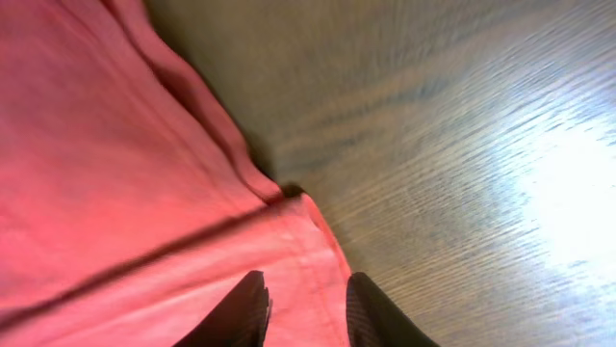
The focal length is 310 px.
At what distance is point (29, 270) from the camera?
183mm

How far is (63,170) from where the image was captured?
15.1cm

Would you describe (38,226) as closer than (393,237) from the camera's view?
No

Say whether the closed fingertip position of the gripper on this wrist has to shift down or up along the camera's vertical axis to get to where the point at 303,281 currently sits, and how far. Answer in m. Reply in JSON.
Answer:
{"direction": "down", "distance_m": 0.021}

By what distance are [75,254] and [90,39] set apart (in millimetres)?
119

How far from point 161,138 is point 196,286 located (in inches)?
3.29

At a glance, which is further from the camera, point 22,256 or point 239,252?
point 22,256

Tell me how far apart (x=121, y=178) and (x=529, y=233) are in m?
0.187

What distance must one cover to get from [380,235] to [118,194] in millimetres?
128

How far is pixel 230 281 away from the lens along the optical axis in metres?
0.165

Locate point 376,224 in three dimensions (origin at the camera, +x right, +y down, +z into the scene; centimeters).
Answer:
(3.3, 2.3, 14.2)

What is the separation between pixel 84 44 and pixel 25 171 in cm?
7.7

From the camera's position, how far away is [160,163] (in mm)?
143

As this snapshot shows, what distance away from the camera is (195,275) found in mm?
166

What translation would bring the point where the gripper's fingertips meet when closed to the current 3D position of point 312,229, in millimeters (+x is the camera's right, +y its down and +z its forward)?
(3, -9, 49)

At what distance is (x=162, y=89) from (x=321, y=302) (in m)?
0.127

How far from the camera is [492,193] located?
0.423 feet

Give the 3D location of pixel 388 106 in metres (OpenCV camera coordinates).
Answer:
(0.032, -0.025, 0.121)

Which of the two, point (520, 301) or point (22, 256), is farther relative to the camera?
point (22, 256)

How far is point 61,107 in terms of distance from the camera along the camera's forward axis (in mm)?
138

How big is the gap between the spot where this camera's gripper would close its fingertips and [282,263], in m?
0.062

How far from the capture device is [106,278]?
0.177 m

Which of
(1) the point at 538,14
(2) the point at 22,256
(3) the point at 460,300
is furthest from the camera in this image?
(2) the point at 22,256

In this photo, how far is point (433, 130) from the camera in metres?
0.122

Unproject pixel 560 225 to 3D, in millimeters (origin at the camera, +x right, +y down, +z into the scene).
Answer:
(108, 22, 131)

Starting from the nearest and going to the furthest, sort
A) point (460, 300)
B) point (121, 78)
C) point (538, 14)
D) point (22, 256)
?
point (538, 14) → point (121, 78) → point (460, 300) → point (22, 256)

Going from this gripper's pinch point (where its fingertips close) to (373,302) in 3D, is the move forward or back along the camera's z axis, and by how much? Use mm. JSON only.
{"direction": "back", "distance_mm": 22}
